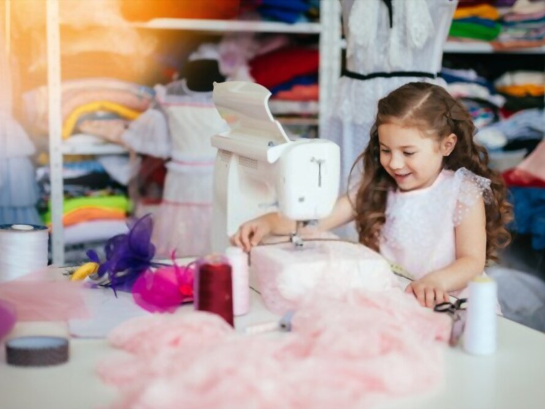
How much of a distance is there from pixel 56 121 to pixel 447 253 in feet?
6.64

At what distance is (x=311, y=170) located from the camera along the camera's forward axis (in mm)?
1808

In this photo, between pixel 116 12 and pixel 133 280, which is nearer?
pixel 133 280

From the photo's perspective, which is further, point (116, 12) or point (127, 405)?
point (116, 12)

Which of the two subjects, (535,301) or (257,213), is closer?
(257,213)

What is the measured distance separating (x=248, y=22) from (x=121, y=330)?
8.69 ft

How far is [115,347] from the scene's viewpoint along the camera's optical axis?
5.05ft

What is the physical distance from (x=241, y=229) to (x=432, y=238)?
0.59 metres

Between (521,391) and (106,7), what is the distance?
9.54 feet

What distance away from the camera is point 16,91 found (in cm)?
380

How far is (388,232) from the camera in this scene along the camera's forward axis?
2.47m

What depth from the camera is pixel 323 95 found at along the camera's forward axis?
158 inches

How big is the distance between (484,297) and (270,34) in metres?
2.74

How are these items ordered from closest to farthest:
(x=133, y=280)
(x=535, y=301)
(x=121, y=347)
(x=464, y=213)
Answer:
(x=121, y=347) < (x=133, y=280) < (x=464, y=213) < (x=535, y=301)

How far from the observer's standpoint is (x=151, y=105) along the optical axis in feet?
12.8

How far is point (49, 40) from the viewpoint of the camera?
3763 millimetres

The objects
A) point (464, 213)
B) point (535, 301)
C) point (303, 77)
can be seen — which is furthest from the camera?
point (303, 77)

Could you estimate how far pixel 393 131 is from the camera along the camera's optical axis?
232 centimetres

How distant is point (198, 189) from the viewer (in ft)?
12.6

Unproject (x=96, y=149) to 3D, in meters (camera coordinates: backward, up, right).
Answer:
(-3.89, 0.23, -0.76)

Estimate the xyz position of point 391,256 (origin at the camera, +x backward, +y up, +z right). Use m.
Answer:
(-2.47, -0.14, 0.33)

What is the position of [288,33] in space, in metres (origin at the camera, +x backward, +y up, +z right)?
(-4.13, 0.78, 0.07)

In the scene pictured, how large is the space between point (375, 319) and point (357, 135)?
75.9 inches
